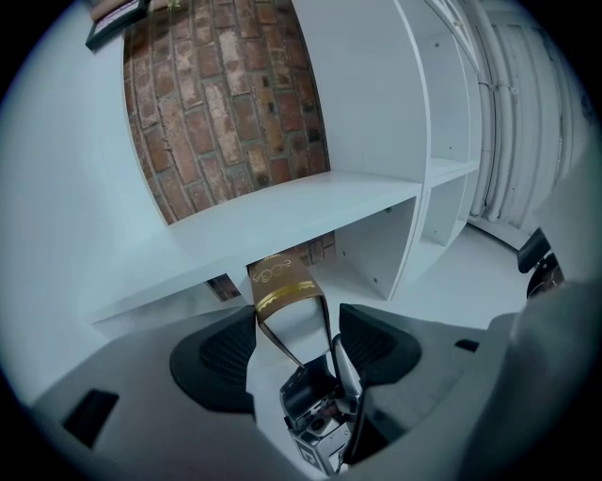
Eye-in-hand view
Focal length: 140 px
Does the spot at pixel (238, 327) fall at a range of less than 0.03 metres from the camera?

nope

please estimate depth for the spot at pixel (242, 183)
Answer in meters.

around 0.341 metres

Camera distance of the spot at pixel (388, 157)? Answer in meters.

around 0.183 metres

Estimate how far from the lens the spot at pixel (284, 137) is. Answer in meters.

around 0.327 metres

